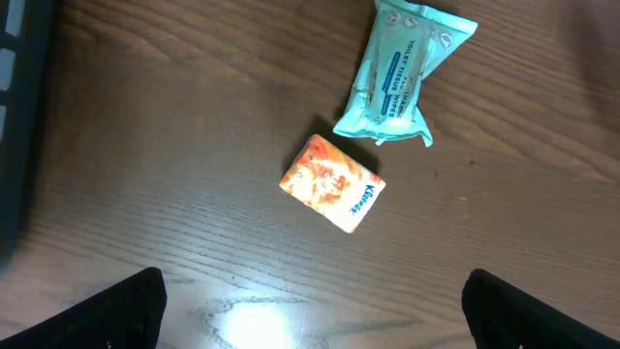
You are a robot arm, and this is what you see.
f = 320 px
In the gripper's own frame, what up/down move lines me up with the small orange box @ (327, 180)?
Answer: 4.4 cm down.
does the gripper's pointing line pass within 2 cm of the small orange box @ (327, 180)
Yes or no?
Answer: No.
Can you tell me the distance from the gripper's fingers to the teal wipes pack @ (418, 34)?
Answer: 22.1 cm.
